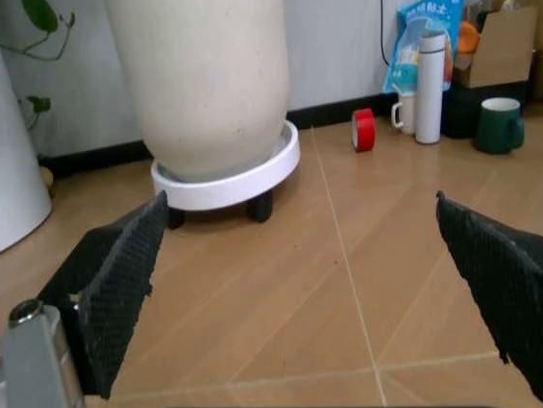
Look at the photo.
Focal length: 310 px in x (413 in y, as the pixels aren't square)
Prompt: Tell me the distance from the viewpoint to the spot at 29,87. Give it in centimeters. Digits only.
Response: 113.8

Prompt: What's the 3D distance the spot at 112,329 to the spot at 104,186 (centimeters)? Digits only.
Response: 113.4

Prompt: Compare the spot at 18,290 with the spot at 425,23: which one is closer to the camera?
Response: spot at 18,290

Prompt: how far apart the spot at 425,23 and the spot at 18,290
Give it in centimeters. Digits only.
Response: 122.0

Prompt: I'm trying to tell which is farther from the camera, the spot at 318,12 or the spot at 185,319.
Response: spot at 318,12

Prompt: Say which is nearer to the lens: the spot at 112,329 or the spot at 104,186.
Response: spot at 112,329

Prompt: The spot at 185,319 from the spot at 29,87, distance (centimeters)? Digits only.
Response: 105.7

